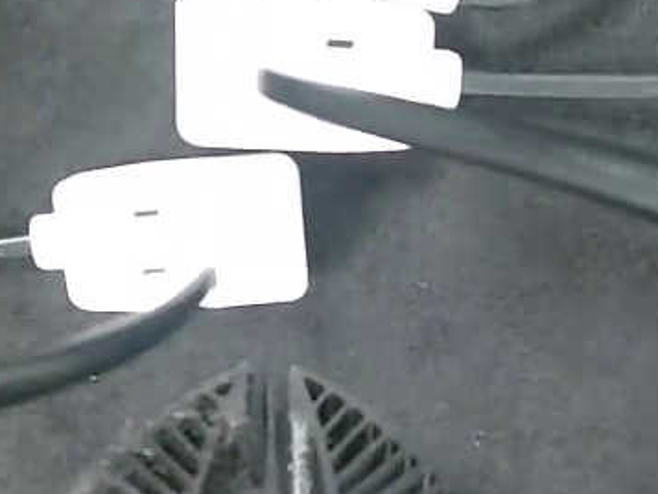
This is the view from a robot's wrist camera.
What's the z-distance of the surface at x=487, y=306 from the camera in mm? Return JSON.
Answer: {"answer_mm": 198}
The surface at x=242, y=292 — depth in mm? Return JSON.
Answer: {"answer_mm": 176}
Depth of the surface at x=469, y=338 from the viewer in mm? Return JSON.
Answer: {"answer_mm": 200}
How far off is the surface at x=461, y=292 from the surface at x=343, y=299 in mm? Return JSON.
Answer: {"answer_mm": 28}
Need depth of the surface at x=343, y=299 from the camera. I need it in mm. Return JSON.
Answer: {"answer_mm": 196}
Which is further into the scene, the surface at x=461, y=292 or the surface at x=345, y=48? Return JSON.
Answer: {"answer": "surface at x=461, y=292"}
distance from camera to the surface at x=419, y=179 in mm? Return JSON.
Answer: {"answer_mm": 191}
